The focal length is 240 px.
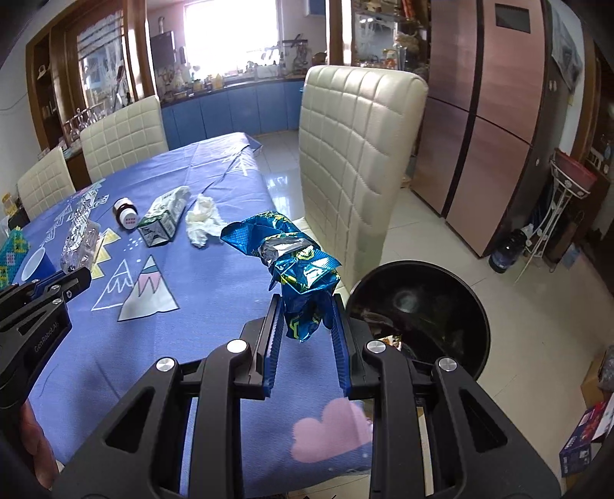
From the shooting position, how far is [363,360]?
0.241 ft

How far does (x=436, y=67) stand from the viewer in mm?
1014

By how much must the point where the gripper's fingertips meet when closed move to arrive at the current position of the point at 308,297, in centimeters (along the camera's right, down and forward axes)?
(0.0, -1.3, -2.3)

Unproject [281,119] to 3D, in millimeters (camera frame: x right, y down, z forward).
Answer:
(-339, -1741, 2900)

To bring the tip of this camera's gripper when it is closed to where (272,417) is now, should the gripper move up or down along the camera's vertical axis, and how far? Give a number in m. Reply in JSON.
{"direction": "down", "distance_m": 0.095}

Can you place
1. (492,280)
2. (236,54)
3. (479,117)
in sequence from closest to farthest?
(479,117), (492,280), (236,54)

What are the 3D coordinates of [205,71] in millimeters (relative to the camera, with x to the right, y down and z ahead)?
(-1423, -2465, 2445)

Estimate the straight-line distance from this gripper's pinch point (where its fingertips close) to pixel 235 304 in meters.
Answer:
0.12

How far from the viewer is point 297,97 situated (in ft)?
9.00

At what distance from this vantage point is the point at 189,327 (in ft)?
0.67

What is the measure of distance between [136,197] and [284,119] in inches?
117.99

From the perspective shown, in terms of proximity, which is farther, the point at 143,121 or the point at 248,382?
the point at 143,121

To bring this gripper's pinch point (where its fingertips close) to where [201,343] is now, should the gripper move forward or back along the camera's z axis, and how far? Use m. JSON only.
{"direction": "forward", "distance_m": 0.063}

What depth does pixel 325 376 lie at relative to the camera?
0.569 feet

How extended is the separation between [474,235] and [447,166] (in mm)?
480

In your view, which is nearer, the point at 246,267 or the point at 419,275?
the point at 246,267

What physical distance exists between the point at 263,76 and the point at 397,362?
3.72 m

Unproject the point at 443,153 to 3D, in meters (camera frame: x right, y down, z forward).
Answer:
(0.908, -0.614, 1.293)

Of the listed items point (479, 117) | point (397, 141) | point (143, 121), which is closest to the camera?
point (397, 141)

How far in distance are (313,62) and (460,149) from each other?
287.1 cm

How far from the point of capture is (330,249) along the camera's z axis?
0.64 m

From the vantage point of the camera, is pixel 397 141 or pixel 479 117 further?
pixel 479 117

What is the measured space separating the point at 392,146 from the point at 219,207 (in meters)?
0.27

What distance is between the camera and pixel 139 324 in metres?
0.20

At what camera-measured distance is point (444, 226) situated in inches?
57.20

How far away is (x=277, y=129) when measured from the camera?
299.0 centimetres

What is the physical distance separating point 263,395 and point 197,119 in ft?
10.91
